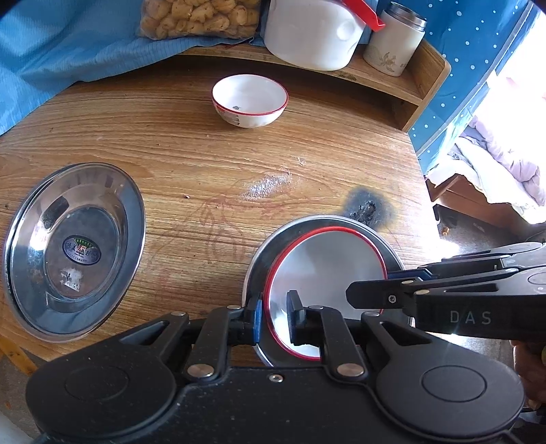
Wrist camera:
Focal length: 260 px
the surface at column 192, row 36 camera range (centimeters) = 23.7
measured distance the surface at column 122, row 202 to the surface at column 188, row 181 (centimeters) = 7.1
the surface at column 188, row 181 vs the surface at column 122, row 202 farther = surface at column 188, row 181
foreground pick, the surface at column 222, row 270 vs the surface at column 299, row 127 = surface at column 222, row 270
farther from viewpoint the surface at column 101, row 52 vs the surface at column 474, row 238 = surface at column 474, row 238
